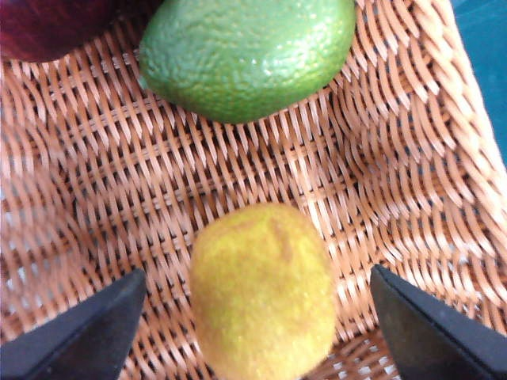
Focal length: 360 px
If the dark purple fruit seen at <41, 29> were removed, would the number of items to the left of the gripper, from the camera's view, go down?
yes
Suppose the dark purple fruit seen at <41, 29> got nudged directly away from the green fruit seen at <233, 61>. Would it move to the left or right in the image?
left
